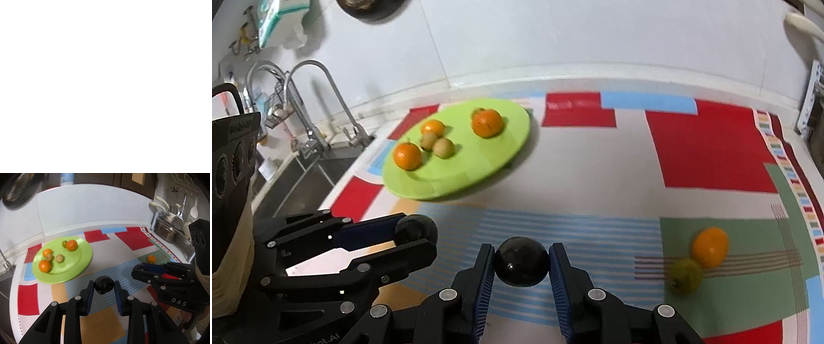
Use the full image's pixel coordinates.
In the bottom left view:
A grasp on the dark round fruit at pixel 104,284 requires a jaw opening of about 29 mm.
For the dark round fruit at pixel 104,284 versus the rack at pixel 154,221, closer to the camera is the dark round fruit.
The lime green plate at pixel 78,265 has a depth from the camera of 219 mm.
